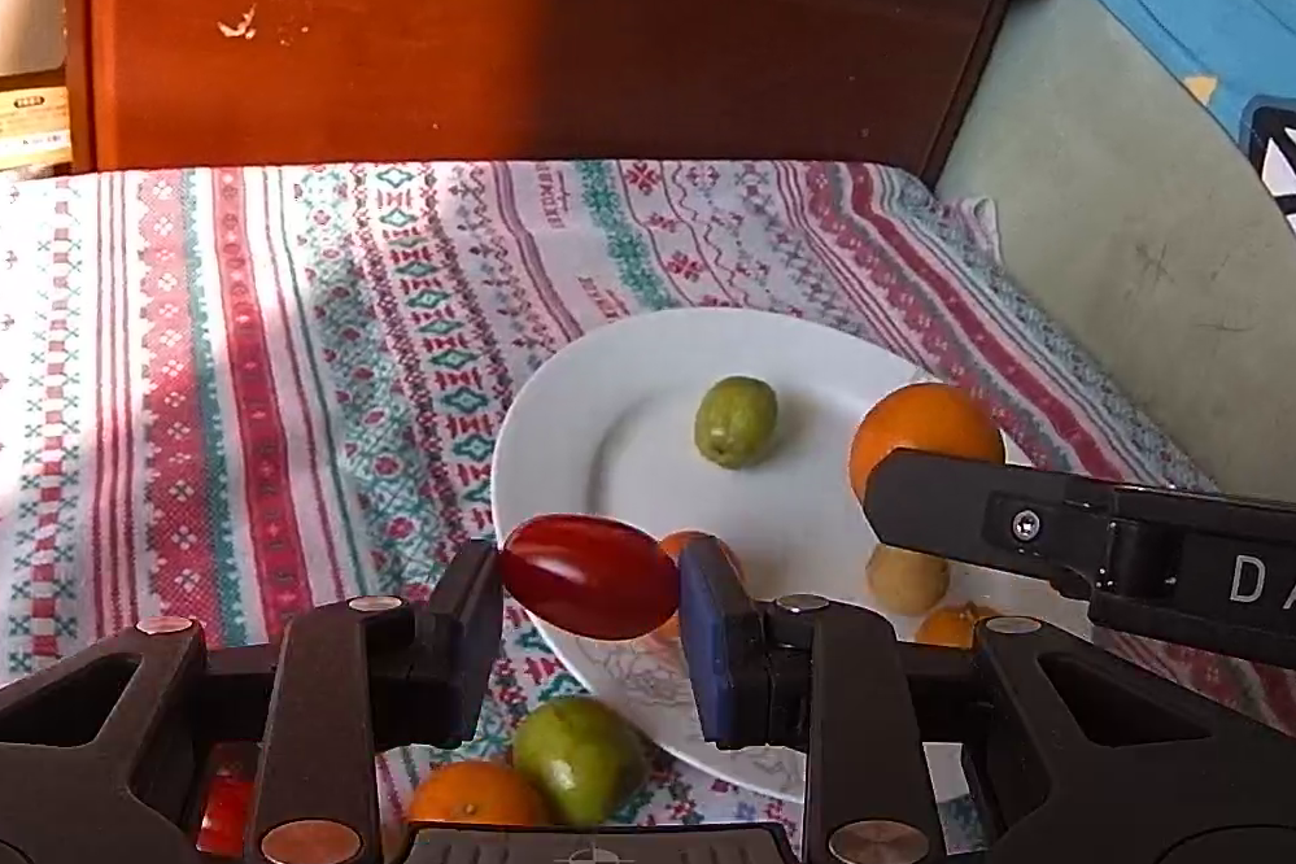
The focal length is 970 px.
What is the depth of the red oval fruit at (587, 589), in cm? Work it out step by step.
True size ~ 1.9 cm
Endpoints: (581, 635), (597, 518)
Apparent size = sqrt((597 - 581)**2 + (635 - 518)**2) = 118 px
Depth = focal length * true size / apparent size = 970 * 1.9 / 118 = 15.6 cm
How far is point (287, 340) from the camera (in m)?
0.325
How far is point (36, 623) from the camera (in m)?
0.215
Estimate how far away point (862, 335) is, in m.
0.408
